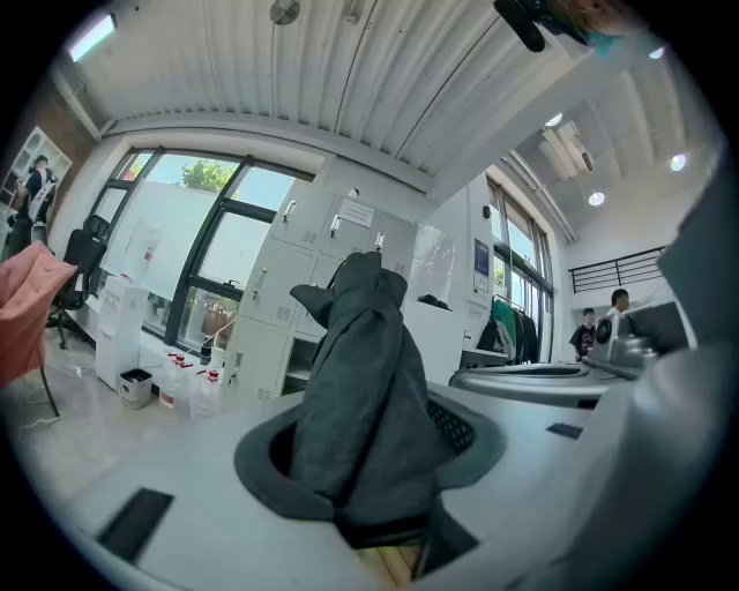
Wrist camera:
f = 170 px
Input: Of the two, point column 296, row 154 and point column 305, row 247, which is closest to the camera?
Output: point column 305, row 247
Input: Please report the distance between the lens and point column 390, row 170.
Output: approximately 1.69 meters
Input: What's the depth of point column 508, row 170 in this frame?
Output: approximately 3.06 meters
